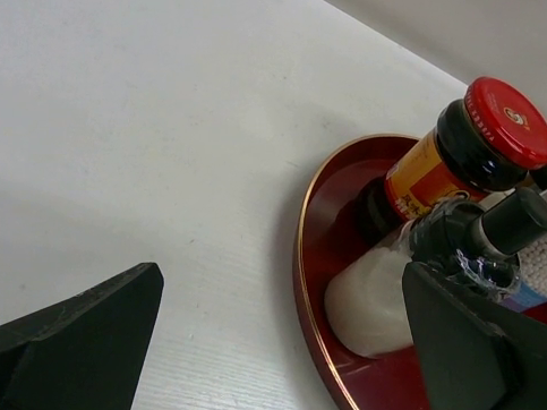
1. For alignment with the tray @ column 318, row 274, is a left correction of the hand required? Format: JSON
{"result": false}
2. Is the red-capped bottle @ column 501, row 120 at a distance of less than 10 cm from the tips of the gripper fingers? Format: JSON
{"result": false}
3. How far are the pincers' tips from the black-capped shaker in centimeters? Format: JSON
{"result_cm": 11.7}
